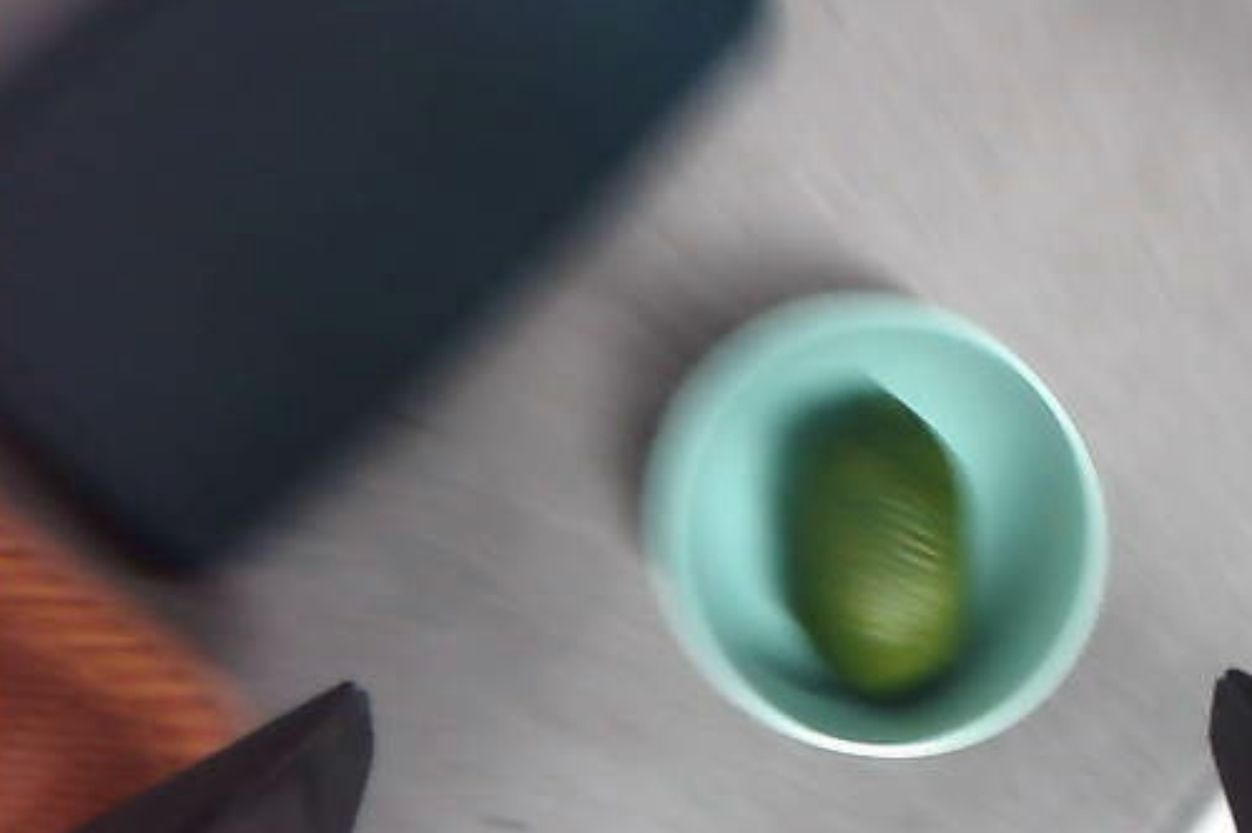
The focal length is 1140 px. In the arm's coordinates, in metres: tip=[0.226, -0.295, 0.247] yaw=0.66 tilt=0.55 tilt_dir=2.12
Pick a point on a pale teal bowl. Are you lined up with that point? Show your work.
Pale teal bowl: pixel (1037, 520)
Spot straight below the gripper: (755, 679)
Gap right in the image ≈ 0.082 m
Gap up in the image ≈ 0.044 m
Image right, in the arm's axes = (cos(yaw), sin(yaw)) = (cos(0.66), sin(0.66)) = (0.790, 0.613)
Image up, in the arm's axes = (-sin(yaw), cos(yaw)) = (-0.613, 0.790)
Move = gap right × image right + gap up × image up = 0.082 × (0.790, 0.613) + 0.044 × (-0.613, 0.790) = (0.038, 0.085) m
Target = tip + move = (0.226, -0.295) + (0.038, 0.085) = (0.264, -0.210) m
Distance to move = √(0.038² + 0.085²) = 0.093 m
Lined up (within 0.02 m)? 0.093 ≥ 0.02, so no
